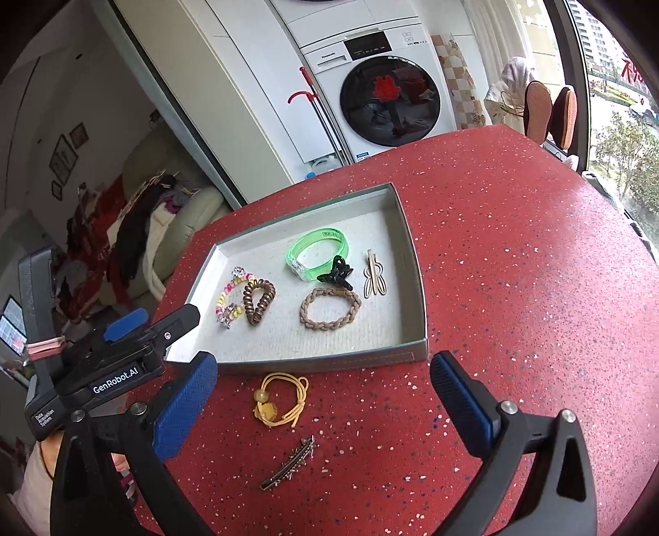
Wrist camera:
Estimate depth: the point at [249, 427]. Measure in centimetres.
19.9
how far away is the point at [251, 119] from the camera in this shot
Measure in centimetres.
84.1
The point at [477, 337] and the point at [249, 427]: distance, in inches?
8.3
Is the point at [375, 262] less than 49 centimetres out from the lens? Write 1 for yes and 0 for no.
1
